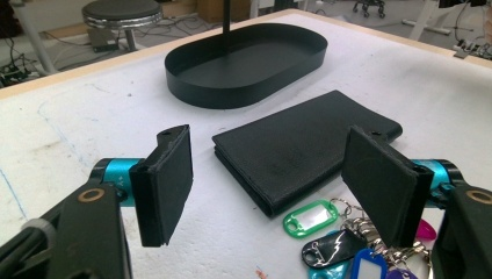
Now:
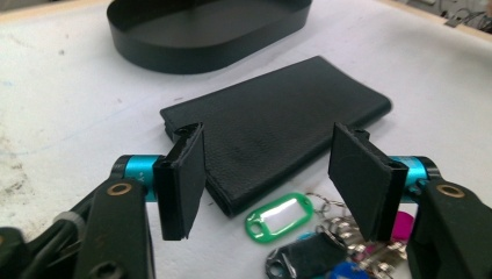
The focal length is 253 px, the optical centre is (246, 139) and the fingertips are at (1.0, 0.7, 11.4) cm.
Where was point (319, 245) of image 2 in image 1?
[344, 238]
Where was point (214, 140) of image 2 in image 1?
[255, 158]
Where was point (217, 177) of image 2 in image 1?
[260, 186]
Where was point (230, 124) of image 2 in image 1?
[267, 147]
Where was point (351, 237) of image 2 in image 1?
[369, 233]
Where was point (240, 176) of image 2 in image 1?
[278, 185]
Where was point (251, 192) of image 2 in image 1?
[287, 197]
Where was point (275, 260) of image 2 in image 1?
[309, 249]
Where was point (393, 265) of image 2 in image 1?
[407, 256]
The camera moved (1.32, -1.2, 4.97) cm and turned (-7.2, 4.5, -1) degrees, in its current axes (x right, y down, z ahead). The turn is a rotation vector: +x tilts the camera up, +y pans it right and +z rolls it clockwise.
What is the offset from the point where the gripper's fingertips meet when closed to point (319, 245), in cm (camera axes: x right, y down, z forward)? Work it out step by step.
Match in image 1: (344, 238)
Lens distortion: small
Corrected for the turn = (344, 238) rotated by (7.2, -4.5, 1) degrees = (317, 202)
Disparity in y = 202 − 245 = -43 px
Pixels from centre = 202 − 139 = 63 px
Depth = (focal length × move down − pixels from centre × move ahead) ÷ disparity = (253 × (-1.2) − 63 × 4.97) ÷ (-43) = (-303.6 − 313.11) ÷ (-43) = -616.71 ÷ (-43) = 14.3 cm
Right of the camera = (x − centre x) × depth ÷ focal length = (319 − 246) × 14.3 ÷ 253 = 4.1 cm
Down from the camera = (y − centre y) × depth ÷ focal length = (245 − 139) × 14.3 ÷ 253 = 6.0 cm
From the fingertips = (right, down, depth) − fingertips = (4.1, 6.0, 14.3) − (1.0, 0.7, 11.4) = (3.1, 5.3, 2.9) cm
Between the fingers? no
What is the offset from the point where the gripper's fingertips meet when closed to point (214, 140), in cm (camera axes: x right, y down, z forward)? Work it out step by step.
Match in image 1: (255, 158)
Lens distortion: small
Corrected for the turn = (255, 158) rotated by (7.2, -4.5, 1) degrees = (235, 126)
Disparity in x = 235 − 214 = 21 px
Pixels from centre = 235 − 246 = -11 px
Depth = (focal length × move right − pixels from centre × move ahead) ÷ disparity = (253 × 1.32 − (-11) × 4.97) ÷ 21 = (333.96 − (-54.67)) ÷ 21 = 388.63 ÷ 21 = 18.5 cm
Right of the camera = (x − centre x) × depth ÷ focal length = (214 − 246) × 18.5 ÷ 253 = -2.3 cm
Down from the camera = (y − centre y) × depth ÷ focal length = (140 − 139) × 18.5 ÷ 253 = 0.1 cm
From the fingertips = (right, down, depth) − fingertips = (-2.3, 0.1, 18.5) − (1.0, 0.7, 11.4) = (-3.3, -0.6, 7.1) cm
Between the fingers? no
